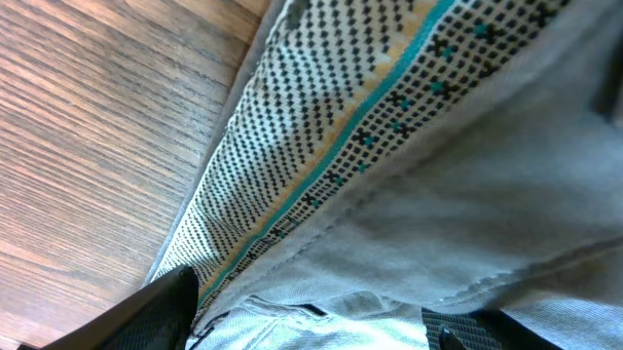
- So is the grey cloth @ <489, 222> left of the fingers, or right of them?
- Right
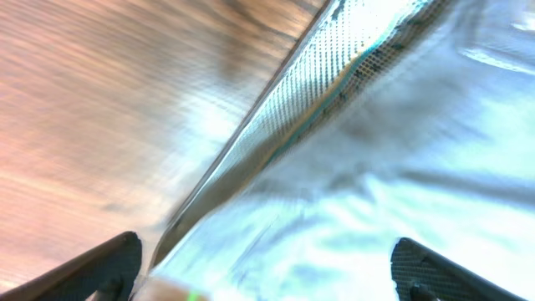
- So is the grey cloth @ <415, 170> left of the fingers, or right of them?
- Right
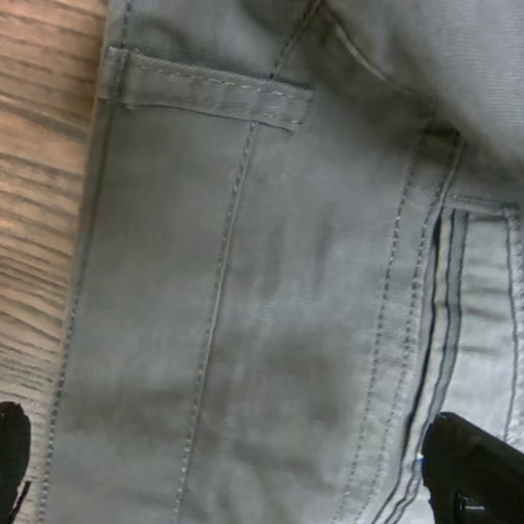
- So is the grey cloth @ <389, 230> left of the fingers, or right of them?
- Right
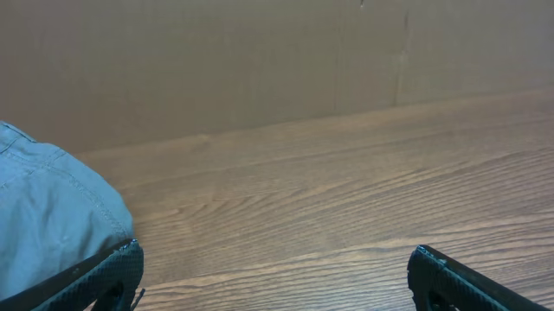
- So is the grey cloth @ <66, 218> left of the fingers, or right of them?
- Left
